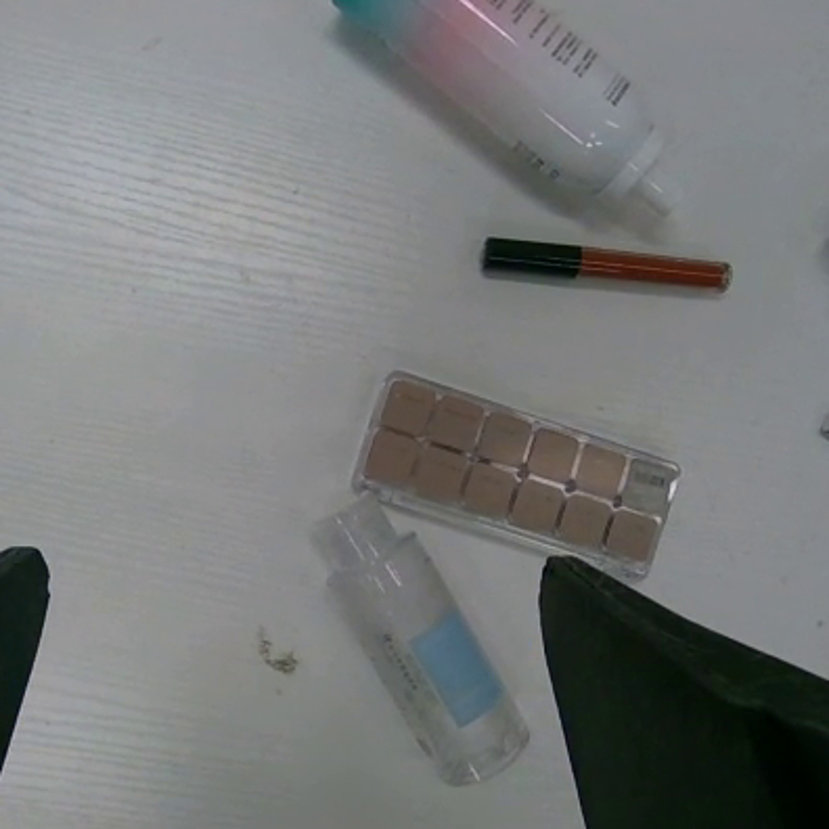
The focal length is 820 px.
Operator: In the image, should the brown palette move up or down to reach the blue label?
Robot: Down.
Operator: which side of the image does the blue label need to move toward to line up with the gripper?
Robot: Left.
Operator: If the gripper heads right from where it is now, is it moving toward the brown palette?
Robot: Yes.
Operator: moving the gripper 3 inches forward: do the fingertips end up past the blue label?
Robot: Yes.
